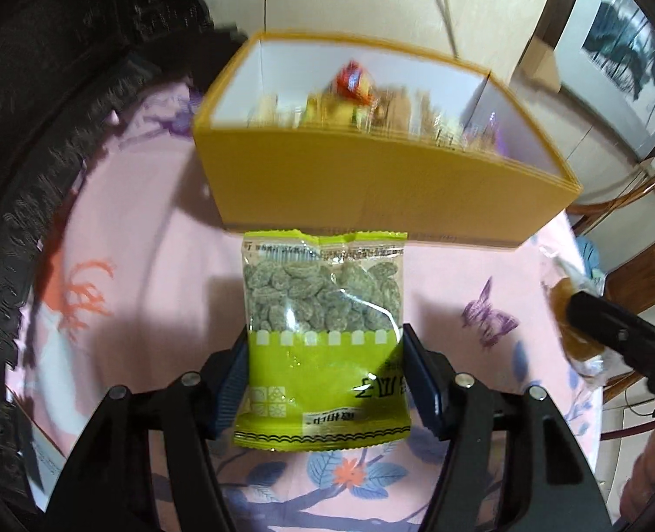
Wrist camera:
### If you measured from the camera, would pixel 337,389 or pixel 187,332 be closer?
pixel 337,389

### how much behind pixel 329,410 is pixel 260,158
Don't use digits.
fifty-nine millimetres

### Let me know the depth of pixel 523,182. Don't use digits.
one hundred sixty-two millimetres

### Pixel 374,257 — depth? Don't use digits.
one hundred fifteen millimetres

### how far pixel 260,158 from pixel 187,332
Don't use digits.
one hundred forty-seven millimetres

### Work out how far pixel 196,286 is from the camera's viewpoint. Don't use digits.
two hundred eleven millimetres

